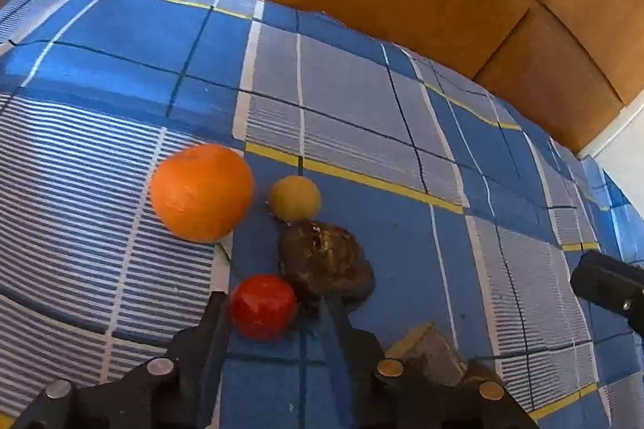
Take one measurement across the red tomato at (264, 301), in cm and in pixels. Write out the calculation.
Actual size ~ 2.5 cm
Edges: (264, 274), (264, 340)
Size in pixels = 340 - 274 = 66 px
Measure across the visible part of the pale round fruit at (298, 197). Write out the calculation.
Actual size ~ 2.5 cm
Edges: (268, 203), (319, 194)
Size in pixels = sqrt((319 - 268)**2 + (203 - 194)**2) = 52 px
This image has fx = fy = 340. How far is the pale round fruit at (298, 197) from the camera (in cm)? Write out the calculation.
Distance from the camera = focal length * actual size / size in pixels = 340 * 2.5 / 52 = 16.3 cm
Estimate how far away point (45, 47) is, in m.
0.167
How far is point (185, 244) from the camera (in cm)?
14.4
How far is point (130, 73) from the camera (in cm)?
18.2
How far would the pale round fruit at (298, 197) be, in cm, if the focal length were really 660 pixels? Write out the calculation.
Distance from the camera = focal length * actual size / size in pixels = 660 * 2.5 / 52 = 31.7 cm
